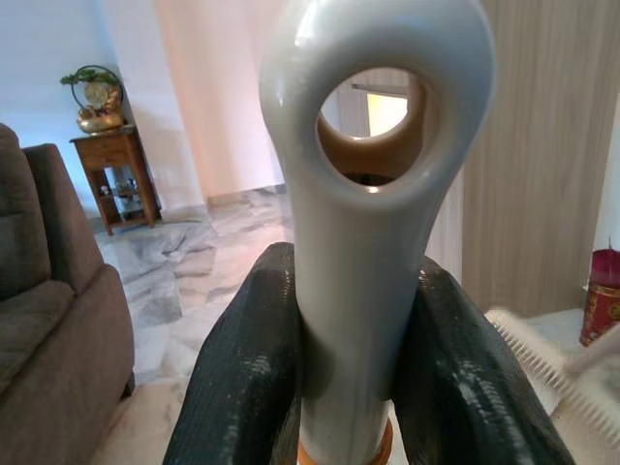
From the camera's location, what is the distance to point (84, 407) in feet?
2.831

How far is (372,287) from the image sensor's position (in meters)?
0.058

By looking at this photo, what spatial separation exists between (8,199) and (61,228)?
0.132 m

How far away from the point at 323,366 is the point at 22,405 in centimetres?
94.6

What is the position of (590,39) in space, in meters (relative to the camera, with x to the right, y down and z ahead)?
(0.665, -0.462, 0.956)

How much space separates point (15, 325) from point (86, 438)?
11.71 inches

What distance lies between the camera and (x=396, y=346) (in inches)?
2.69

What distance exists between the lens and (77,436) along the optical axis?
2.742 feet

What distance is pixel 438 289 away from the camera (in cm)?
7.0

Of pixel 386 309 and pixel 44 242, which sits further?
pixel 44 242

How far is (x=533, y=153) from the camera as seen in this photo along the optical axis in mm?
1045

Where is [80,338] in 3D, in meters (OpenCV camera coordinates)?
(-0.520, 0.240, 0.871)

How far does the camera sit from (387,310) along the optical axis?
61mm

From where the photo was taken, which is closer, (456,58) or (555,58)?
(456,58)

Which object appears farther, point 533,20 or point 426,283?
point 533,20

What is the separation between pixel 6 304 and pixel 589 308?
1403mm

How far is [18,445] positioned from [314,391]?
96.3cm

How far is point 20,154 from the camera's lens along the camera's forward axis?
0.846 m

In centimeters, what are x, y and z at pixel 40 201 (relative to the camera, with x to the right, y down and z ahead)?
(-62.4, -6.5, 88.9)

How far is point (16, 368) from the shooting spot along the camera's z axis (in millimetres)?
758

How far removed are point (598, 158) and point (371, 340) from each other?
1279mm
